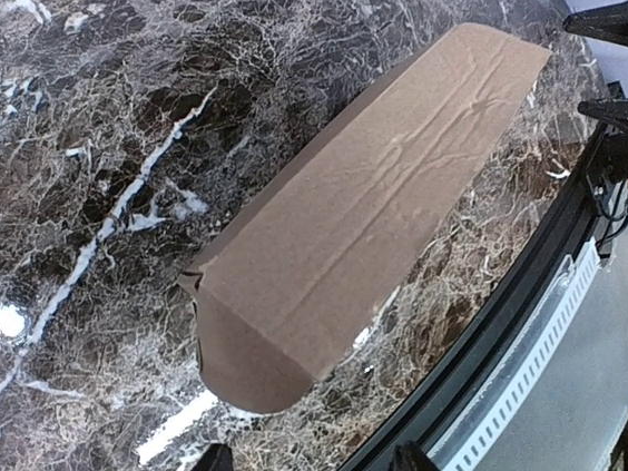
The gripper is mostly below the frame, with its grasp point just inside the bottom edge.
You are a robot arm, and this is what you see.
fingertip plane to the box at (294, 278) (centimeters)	3.1
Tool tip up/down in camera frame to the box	up
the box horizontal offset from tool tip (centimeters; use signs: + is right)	-0.7
